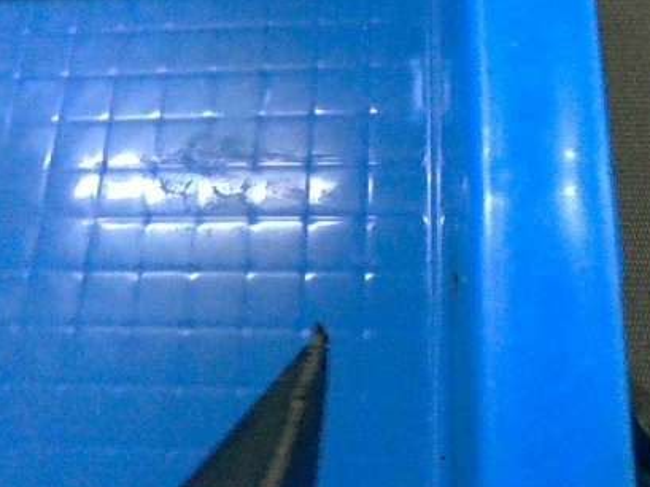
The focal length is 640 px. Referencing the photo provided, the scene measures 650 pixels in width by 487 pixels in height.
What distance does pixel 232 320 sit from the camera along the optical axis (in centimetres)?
22.4

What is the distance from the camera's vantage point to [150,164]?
0.245 meters

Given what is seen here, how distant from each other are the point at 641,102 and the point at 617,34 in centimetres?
3.2

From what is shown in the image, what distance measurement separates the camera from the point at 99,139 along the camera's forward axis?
25.3cm

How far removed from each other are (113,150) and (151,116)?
0.063 feet

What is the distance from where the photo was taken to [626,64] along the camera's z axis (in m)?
0.243

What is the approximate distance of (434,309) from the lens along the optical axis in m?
0.215

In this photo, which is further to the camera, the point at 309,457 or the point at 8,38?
the point at 8,38

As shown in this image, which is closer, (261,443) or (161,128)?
(261,443)

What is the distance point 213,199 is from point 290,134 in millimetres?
38

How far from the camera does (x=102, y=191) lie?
24.5 cm

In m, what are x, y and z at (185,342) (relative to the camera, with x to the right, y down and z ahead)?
(-0.048, 0.034, 0.225)

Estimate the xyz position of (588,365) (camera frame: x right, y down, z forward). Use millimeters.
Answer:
(28, 13, 66)

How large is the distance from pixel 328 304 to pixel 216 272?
41 mm

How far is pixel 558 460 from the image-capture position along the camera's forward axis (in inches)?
2.62

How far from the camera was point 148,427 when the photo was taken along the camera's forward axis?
22.2cm

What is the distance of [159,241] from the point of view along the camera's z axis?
0.235m

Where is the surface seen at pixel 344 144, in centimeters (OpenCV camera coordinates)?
(0.7, -3.8, 23.8)

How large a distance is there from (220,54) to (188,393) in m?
0.131
